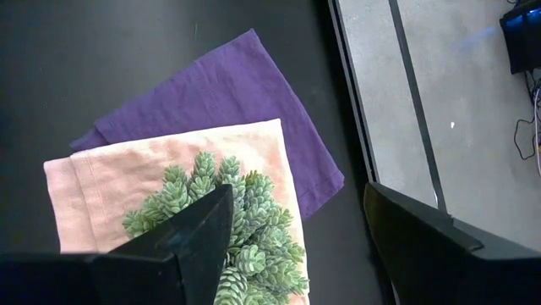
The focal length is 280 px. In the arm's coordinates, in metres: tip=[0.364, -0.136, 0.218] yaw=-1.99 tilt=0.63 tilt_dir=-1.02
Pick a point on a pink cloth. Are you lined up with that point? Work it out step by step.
Pink cloth: at (102, 180)
Where the gripper would land if lowered vertically: (207, 195)
Gap right in the image ≈ -0.101 m
Gap up in the image ≈ 0.014 m
Image right, in the arm's axes = (cos(yaw), sin(yaw)) = (cos(-1.99), sin(-1.99)) = (-0.407, -0.913)
Image up, in the arm's axes = (-sin(yaw), cos(yaw)) = (0.913, -0.407)
Move = gap right × image right + gap up × image up = -0.101 × (-0.407, -0.913) + 0.014 × (0.913, -0.407) = (0.054, 0.087) m
Target = tip + move = (0.364, -0.136) + (0.054, 0.087) = (0.418, -0.049) m
Length of the move = √(0.054² + 0.087²) = 0.102 m
Lined up (within 0.02 m)? 0.102 ≥ 0.02, so no
